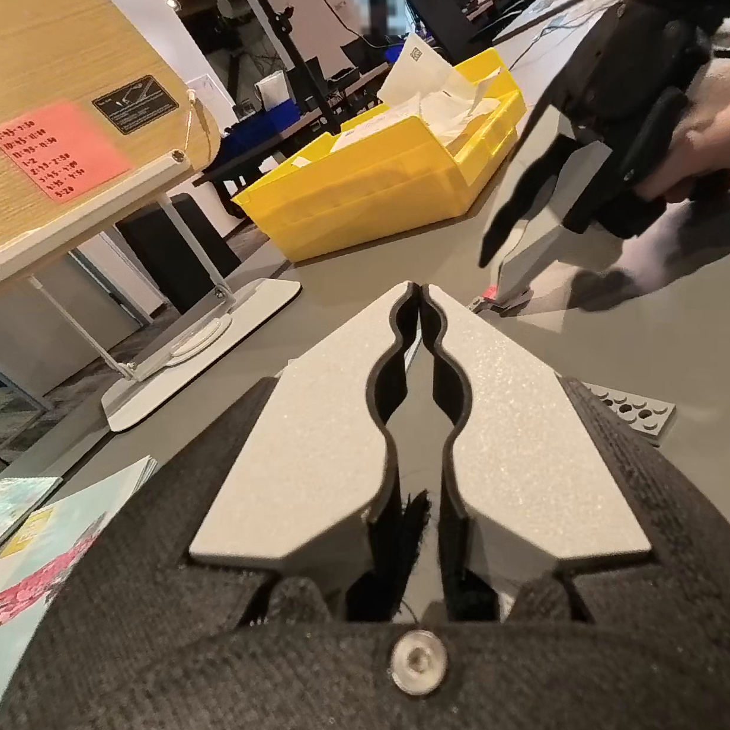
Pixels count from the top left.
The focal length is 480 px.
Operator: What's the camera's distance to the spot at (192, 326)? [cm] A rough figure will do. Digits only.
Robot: 61
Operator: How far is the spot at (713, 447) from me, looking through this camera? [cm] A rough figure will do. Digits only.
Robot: 15
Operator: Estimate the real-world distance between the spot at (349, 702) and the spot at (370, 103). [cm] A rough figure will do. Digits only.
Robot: 343
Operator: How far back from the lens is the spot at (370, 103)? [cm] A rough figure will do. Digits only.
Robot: 301
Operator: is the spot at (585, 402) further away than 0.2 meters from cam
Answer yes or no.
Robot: No
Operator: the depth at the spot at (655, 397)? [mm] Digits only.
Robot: 181
